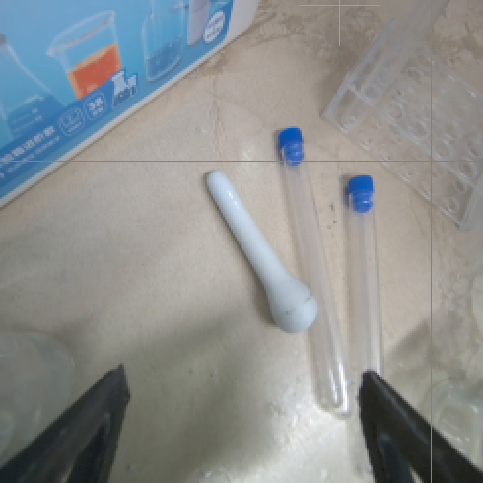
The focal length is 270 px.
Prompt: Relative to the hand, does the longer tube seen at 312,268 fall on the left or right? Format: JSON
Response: {"estimate": "right"}

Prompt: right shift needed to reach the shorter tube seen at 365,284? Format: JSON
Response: {"estimate": true}

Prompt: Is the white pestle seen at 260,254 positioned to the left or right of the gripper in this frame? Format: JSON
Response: {"estimate": "right"}

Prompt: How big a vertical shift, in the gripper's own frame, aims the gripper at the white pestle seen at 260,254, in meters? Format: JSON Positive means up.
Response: {"up_m": 0.008}

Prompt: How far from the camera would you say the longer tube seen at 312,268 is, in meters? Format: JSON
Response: {"estimate_m": 0.166}

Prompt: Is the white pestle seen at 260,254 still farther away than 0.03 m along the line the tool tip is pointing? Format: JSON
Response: {"estimate": true}

